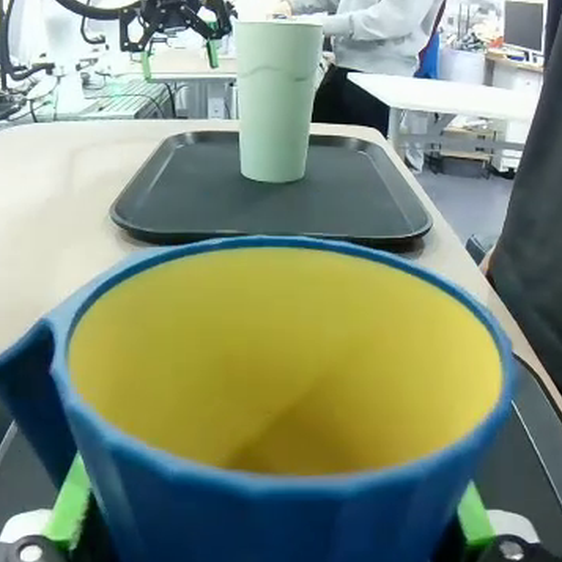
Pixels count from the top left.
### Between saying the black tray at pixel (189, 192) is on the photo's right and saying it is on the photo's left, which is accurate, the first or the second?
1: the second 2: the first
1

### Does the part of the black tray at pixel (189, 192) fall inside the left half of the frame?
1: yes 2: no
1

